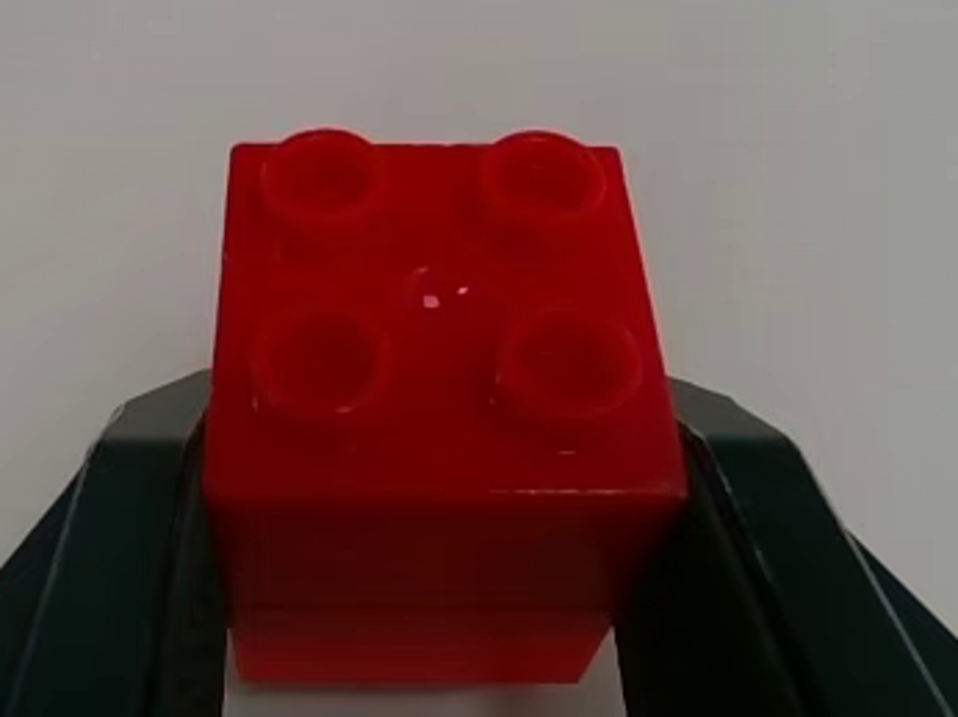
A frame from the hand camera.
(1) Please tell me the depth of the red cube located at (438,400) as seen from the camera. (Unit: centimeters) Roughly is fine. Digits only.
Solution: 7
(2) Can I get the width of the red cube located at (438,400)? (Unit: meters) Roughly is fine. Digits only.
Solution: 0.03
